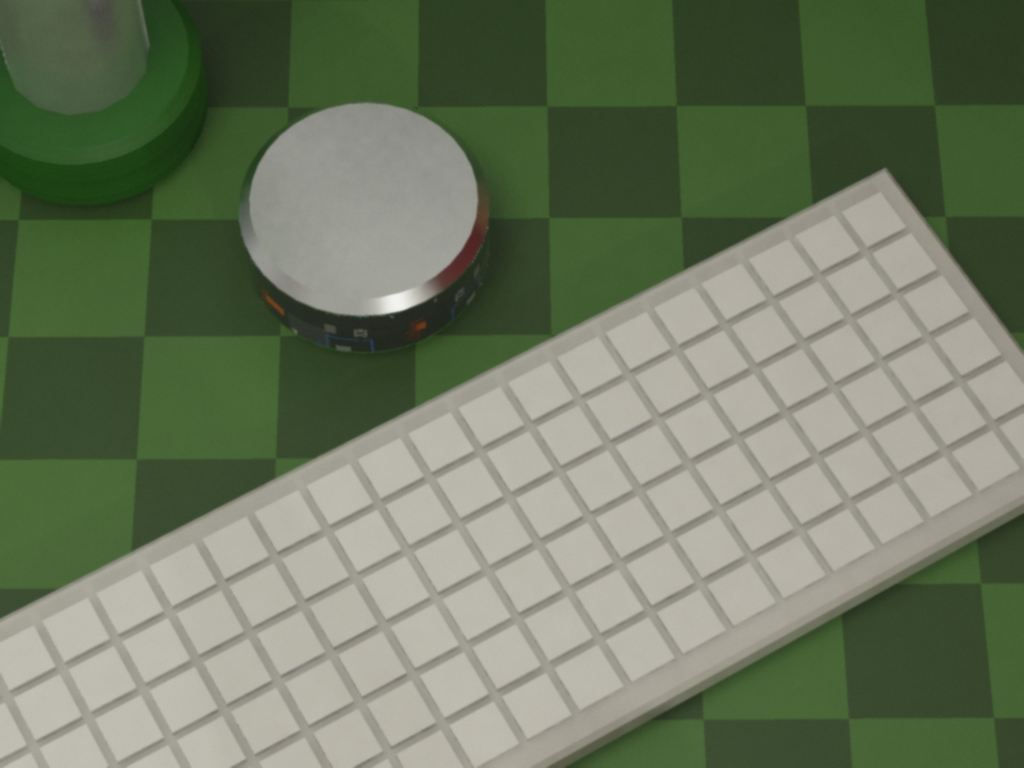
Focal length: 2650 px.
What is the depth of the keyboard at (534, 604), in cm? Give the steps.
True span: about 13.1 cm
Edges: (431, 400), (605, 743)
Span in pixels = sqrt((605 - 431)^2 + (743 - 400)^2) = 385 px
Distance = focal length * true span / span in pixels = 2650 * 13.1 / 385 = 90.2 cm
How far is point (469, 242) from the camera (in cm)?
88.6
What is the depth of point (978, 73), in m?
0.959
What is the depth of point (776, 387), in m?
0.882
